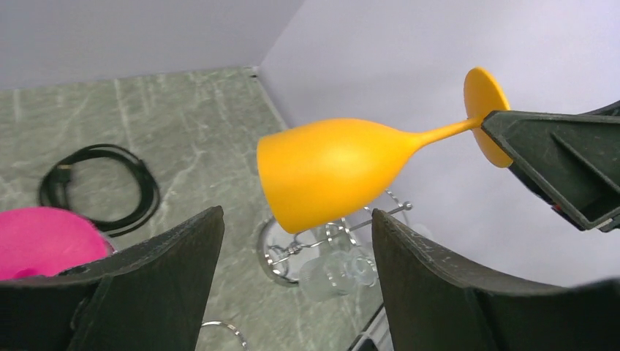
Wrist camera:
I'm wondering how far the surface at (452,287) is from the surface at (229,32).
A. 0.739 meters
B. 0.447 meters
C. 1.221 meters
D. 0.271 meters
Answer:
A
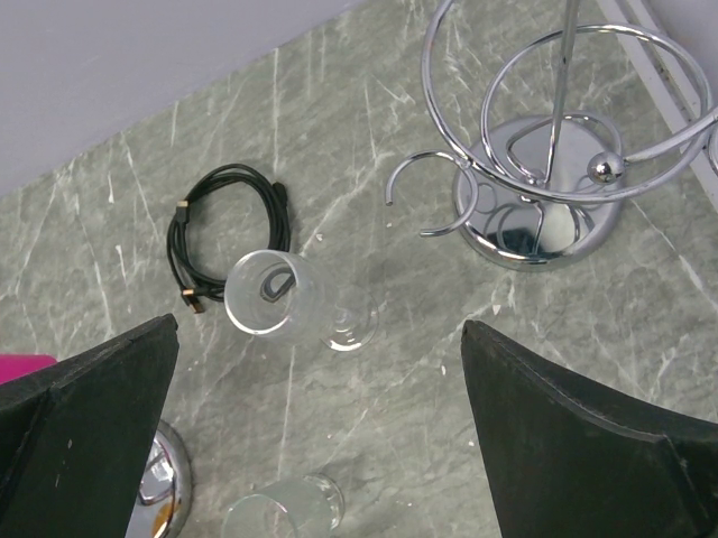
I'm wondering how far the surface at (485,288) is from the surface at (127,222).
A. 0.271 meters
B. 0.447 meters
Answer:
B
